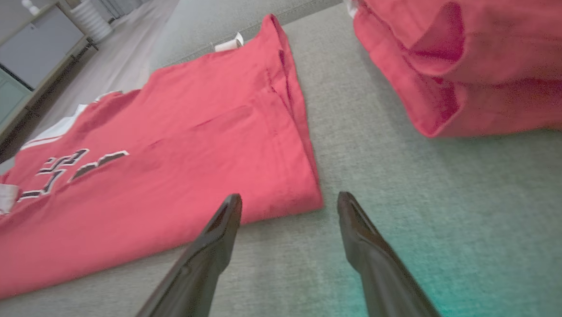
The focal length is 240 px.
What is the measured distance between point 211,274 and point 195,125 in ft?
0.47

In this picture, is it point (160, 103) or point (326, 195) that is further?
point (160, 103)

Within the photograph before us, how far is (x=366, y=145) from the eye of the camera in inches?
5.14

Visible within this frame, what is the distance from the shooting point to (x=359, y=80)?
16.5 centimetres

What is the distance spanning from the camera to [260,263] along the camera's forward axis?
0.365 ft

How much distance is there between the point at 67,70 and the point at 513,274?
3.38 meters

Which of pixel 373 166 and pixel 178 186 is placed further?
pixel 178 186

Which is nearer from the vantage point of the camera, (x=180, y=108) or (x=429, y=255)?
(x=429, y=255)

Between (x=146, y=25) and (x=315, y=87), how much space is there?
2798 mm

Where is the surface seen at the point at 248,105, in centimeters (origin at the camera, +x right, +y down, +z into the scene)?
(-2.3, -3.7, 17.4)

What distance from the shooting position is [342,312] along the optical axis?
8.9cm

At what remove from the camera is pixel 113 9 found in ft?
10.38

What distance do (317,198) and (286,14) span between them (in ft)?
1.30

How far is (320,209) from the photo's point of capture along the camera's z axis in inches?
4.61

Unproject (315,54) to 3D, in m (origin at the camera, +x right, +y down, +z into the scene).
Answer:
(0.029, -0.086, 0.206)

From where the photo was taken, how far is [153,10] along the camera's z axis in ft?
8.60

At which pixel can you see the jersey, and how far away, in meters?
(169,181), 0.159 meters

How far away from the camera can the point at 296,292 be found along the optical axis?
3.88 inches
